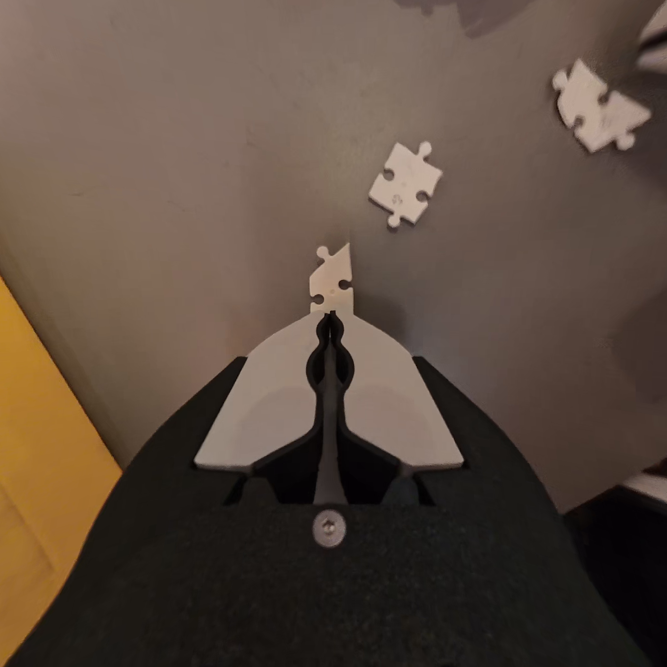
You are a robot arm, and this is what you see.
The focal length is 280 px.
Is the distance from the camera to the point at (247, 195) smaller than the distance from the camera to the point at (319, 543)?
no
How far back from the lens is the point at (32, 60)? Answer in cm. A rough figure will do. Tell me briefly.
About 14 cm from the camera.
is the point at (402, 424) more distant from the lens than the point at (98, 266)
no
